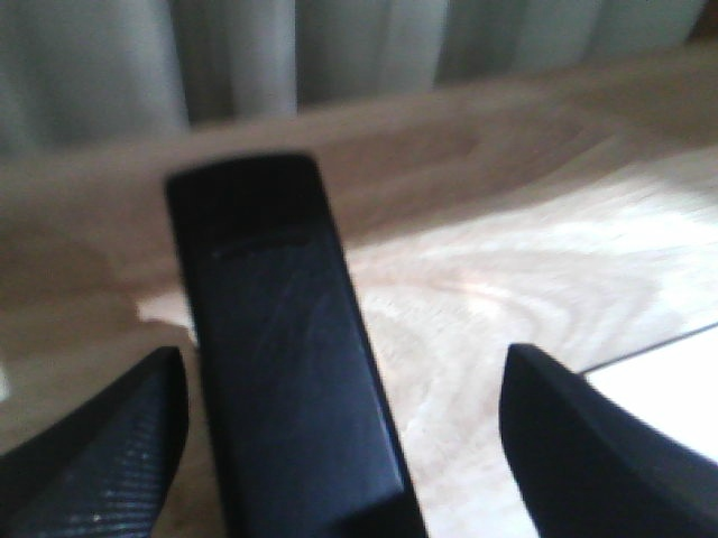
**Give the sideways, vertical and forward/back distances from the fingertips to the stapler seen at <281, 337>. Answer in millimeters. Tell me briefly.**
Should be 15 mm to the left, 5 mm up and 9 mm forward.

